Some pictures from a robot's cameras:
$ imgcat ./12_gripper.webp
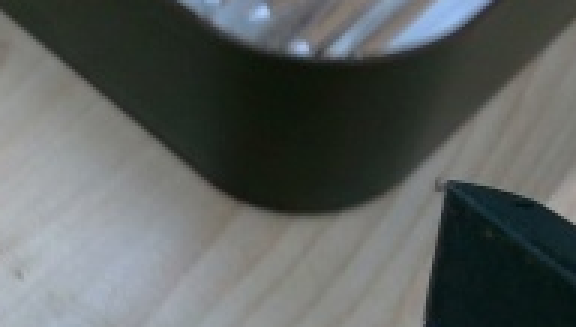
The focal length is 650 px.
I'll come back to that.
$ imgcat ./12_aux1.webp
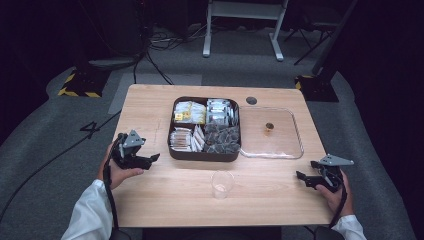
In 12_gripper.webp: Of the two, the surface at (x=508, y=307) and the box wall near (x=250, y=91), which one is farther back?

The box wall near (x=250, y=91).

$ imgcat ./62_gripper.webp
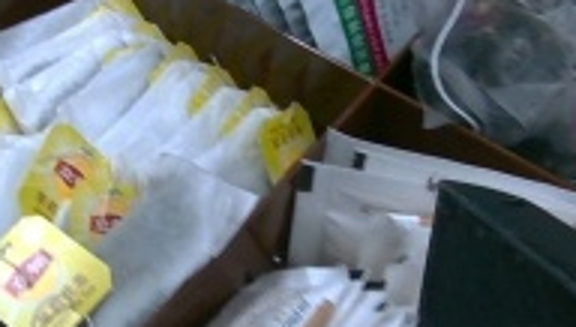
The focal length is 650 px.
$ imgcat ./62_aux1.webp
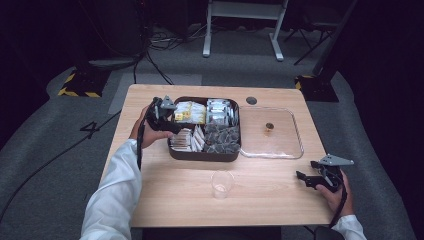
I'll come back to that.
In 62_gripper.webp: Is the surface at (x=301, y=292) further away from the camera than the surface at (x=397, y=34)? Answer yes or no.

No.

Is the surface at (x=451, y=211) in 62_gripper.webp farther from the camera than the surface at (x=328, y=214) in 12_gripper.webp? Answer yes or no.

No.

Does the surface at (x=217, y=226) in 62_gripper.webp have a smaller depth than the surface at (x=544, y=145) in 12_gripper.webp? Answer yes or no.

Yes.

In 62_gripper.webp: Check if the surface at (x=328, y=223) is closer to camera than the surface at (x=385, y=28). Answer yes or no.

Yes.

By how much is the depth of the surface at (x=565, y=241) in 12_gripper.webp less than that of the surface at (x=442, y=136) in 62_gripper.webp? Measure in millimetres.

96 mm.

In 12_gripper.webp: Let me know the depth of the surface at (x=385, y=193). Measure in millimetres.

200 mm.

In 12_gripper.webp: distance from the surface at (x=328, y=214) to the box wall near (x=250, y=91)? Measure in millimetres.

55 mm.

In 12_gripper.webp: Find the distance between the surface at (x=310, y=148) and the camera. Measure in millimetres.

167 mm.

